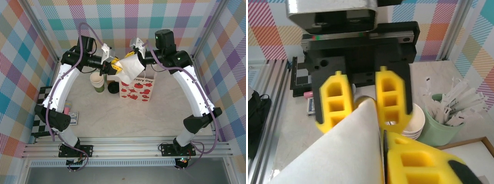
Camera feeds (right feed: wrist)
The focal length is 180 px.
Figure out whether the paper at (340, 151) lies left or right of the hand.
Left.
